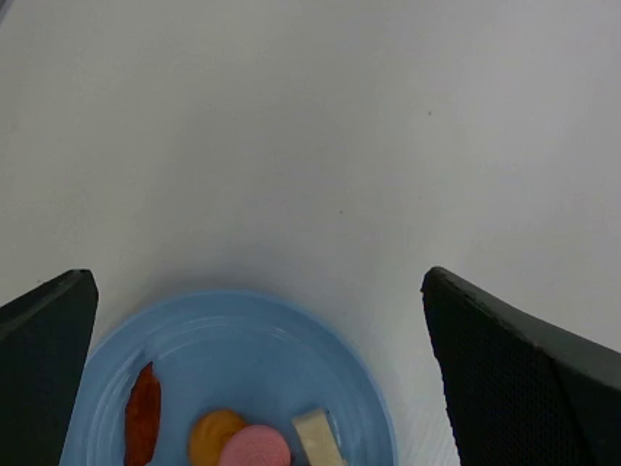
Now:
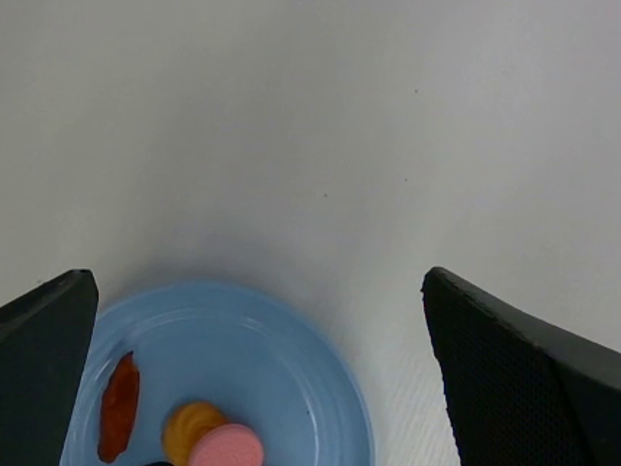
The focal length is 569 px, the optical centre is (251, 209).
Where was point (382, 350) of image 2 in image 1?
[402, 356]
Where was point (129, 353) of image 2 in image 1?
[149, 364]
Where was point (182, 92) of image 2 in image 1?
[201, 108]
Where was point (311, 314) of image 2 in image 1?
[331, 321]
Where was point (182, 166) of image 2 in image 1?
[202, 179]
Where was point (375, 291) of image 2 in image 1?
[393, 297]
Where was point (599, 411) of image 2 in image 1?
on the gripper
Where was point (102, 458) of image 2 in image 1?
out of view
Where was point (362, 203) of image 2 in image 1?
[378, 212]
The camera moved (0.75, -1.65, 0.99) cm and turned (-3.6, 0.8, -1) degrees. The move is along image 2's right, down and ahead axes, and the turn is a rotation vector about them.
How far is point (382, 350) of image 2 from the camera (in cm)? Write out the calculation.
Match in image 1: (402, 356)
Lens distortion: small
Without the rotation = (402, 356) rotated by (3.6, -0.8, 1) degrees = (389, 320)
Disparity in y = 320 - 350 = -30 px
Pixels from centre = 320 - 209 = 111 px
Depth = (focal length * move down - pixels from centre * move ahead) / disparity = (569 * (-1.65) - 111 * 0.99) / (-30) = (-938.85 - 109.89) / (-30) = -1048.74 / (-30) = 35.0 cm
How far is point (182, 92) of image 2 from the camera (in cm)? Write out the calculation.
Match in image 1: (201, 108)
Lens distortion: small
Without the rotation = (201, 108) rotated by (3.6, -0.8, 1) degrees = (194, 70)
Disparity in y = 70 - 92 = -22 px
Pixels from centre = 70 - 209 = -139 px
Depth = (focal length * move down - pixels from centre * move ahead) / disparity = (569 * (-1.65) - (-139) * 0.99) / (-22) = (-938.85 - (-137.61)) / (-22) = -801.24 / (-22) = 36.4 cm
